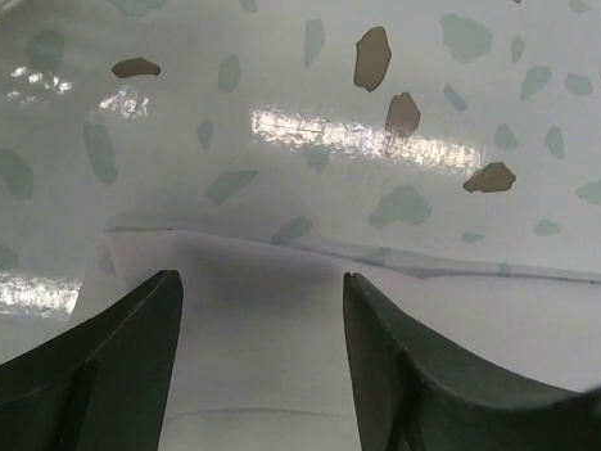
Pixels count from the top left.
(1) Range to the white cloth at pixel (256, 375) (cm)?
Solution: 17.8 cm.
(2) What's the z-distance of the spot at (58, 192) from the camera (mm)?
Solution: 153 mm.
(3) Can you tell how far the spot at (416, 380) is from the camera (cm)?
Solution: 7.5 cm.
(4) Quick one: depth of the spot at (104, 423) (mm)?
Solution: 85 mm.
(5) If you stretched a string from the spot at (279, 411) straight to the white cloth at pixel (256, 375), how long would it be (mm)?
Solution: 17 mm.
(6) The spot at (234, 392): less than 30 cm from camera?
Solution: Yes.
